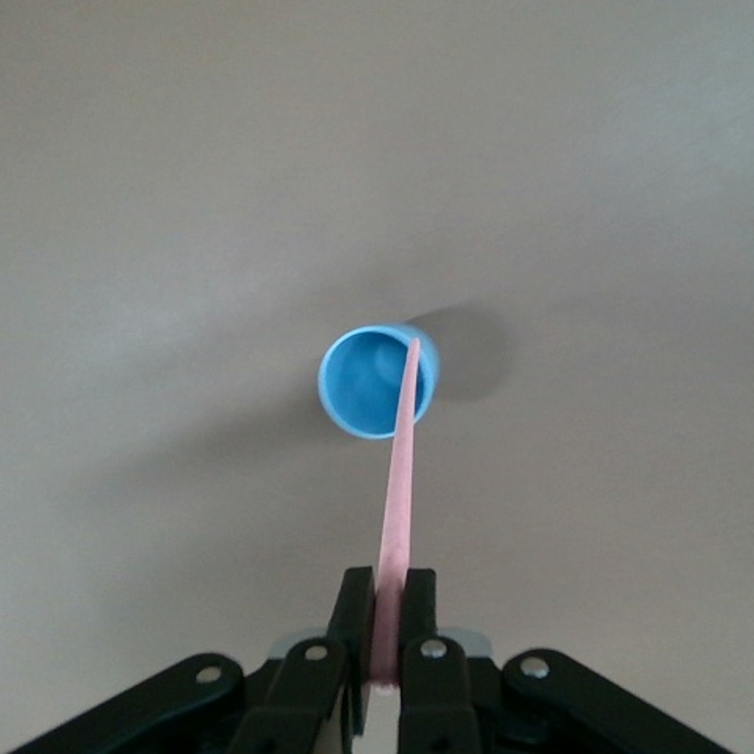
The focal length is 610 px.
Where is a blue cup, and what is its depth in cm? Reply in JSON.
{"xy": [360, 369], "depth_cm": 49.9}
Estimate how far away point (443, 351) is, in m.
0.514
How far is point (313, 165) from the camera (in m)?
0.499
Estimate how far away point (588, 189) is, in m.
0.471
